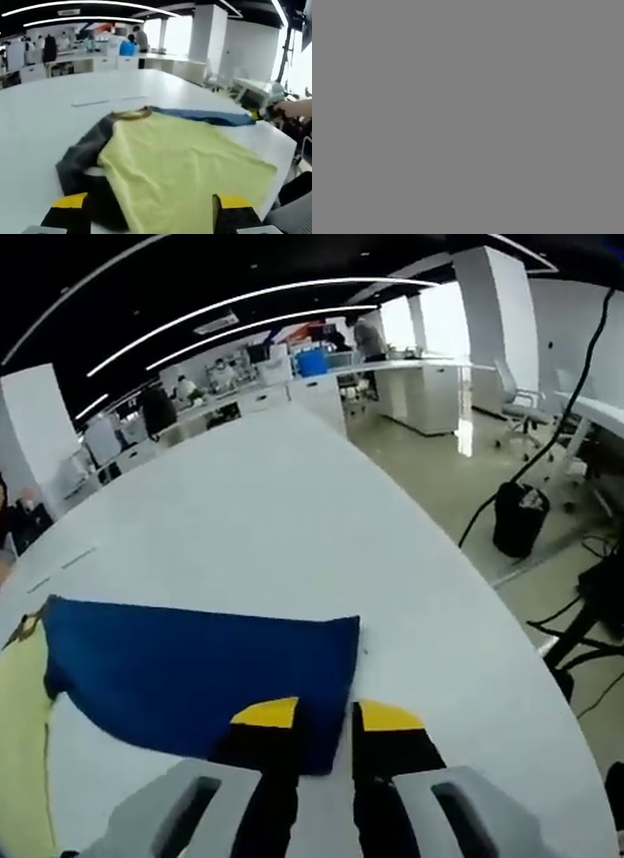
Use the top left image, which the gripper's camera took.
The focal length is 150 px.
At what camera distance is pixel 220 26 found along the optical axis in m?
3.52

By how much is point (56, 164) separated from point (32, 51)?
2377mm

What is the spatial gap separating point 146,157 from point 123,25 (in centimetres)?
690.2

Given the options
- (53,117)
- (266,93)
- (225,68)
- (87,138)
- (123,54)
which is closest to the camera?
(87,138)

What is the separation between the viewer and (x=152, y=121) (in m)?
0.43

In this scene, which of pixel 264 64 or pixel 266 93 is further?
pixel 264 64

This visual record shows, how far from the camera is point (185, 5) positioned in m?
3.89

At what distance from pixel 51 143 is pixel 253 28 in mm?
5078

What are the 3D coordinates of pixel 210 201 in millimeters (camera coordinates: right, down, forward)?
(92, 137, 215)

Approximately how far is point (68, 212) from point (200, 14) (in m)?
4.73

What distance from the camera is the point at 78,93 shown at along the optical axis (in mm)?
601

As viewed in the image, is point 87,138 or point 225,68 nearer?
point 87,138

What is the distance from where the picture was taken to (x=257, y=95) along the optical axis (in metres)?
2.14

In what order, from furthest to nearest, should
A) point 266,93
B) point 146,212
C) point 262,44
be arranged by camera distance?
point 262,44, point 266,93, point 146,212

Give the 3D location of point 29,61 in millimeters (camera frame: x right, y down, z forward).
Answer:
(-1866, -895, 1580)

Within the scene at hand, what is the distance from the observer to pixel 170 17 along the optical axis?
5.17 meters

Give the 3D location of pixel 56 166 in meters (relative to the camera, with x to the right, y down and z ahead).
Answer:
(-0.187, 0.089, 0.231)

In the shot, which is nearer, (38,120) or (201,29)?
(38,120)

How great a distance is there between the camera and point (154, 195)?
214mm

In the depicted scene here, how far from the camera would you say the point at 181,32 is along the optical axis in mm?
4964

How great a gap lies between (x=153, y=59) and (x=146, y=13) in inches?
167.98

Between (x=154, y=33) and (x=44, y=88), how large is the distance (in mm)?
6069

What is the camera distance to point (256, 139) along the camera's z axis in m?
0.42
